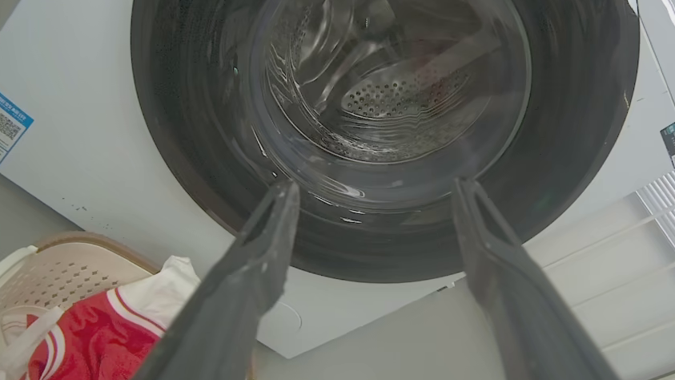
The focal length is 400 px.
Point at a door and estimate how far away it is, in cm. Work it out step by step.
Pixel: (194, 90)
Edge pixels: (136, 86), (631, 86)
Size in the image = 631 − 136 = 495 px
Real size ≈ 49.4 cm
Distance = focal length × real size / size in the image = 400 × 49.4 / 495 = 39.9 cm
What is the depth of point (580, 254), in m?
1.831
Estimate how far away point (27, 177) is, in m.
0.501
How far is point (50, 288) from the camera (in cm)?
44.1
